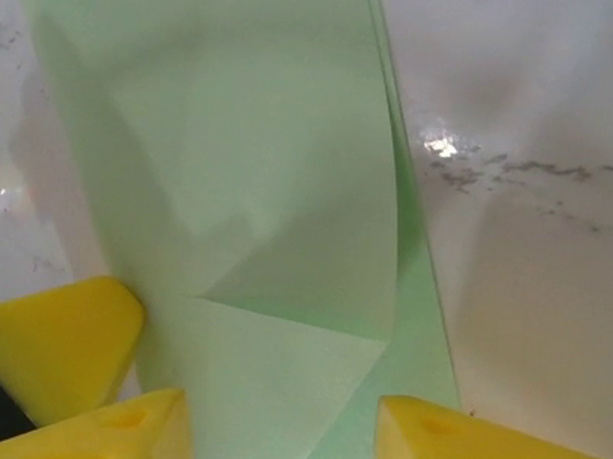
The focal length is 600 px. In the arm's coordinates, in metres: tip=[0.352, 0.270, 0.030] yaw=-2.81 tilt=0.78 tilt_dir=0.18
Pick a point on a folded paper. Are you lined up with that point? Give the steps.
Folded paper: at (236, 98)
Going straight down, the gripper lands at: (350, 378)
Gap right in the image ~ -0.026 m
Gap up in the image ~ 0.046 m
Image right, in the arm's axes = (cos(yaw), sin(yaw)) = (cos(-2.81), sin(-2.81)) = (-0.946, -0.326)
Image up, in the arm's axes = (-sin(yaw), cos(yaw)) = (0.326, -0.946)
Move = gap right * image right + gap up * image up = -0.026 * (-0.946, -0.326) + 0.046 * (0.326, -0.946) = (0.040, -0.035) m
New position = tip + move = (0.352, 0.270) + (0.040, -0.035) = (0.392, 0.235) m
Length of the move = sqrt(0.040**2 + (-0.035)**2) = 0.053 m
Lined up (within 0.02 m)? 0.053 >= 0.02, so no
